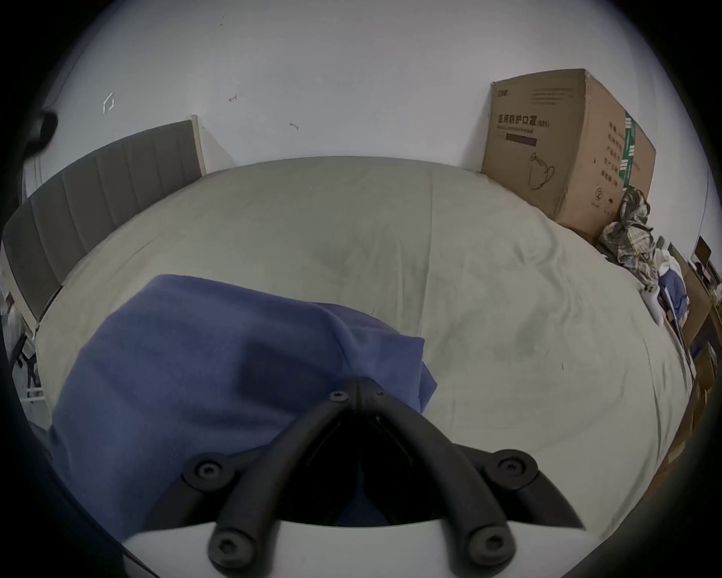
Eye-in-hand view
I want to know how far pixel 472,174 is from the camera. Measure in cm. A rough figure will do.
75 centimetres
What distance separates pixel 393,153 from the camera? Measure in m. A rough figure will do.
0.87 metres
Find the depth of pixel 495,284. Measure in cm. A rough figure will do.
20 centimetres
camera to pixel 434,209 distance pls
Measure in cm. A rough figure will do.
34 centimetres
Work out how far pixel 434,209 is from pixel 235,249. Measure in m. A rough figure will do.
0.32 metres
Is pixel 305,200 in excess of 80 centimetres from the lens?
No
